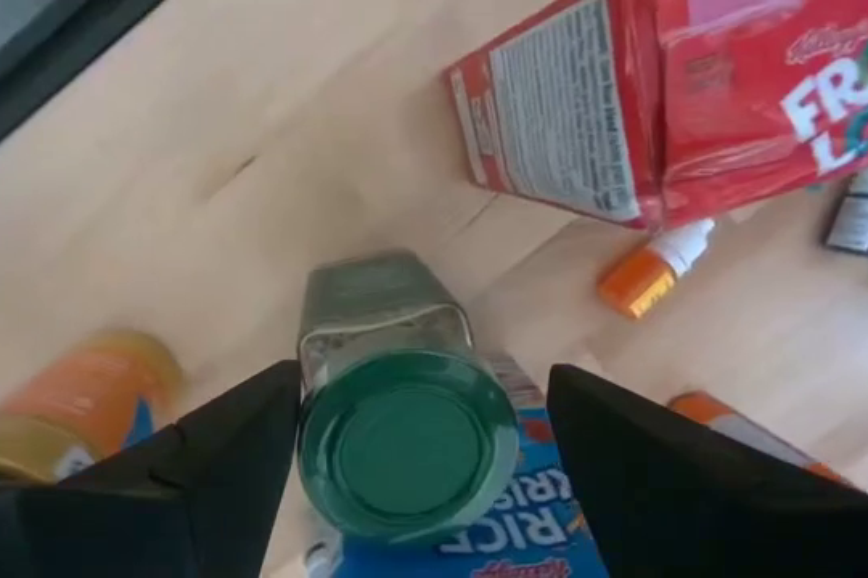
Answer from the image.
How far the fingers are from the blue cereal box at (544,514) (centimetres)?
5

